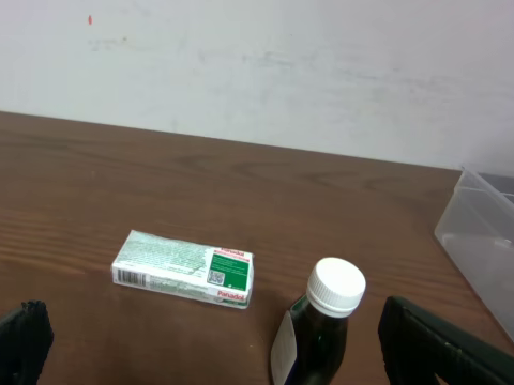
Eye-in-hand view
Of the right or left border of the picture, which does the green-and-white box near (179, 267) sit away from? right
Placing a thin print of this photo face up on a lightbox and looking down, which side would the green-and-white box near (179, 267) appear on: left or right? left
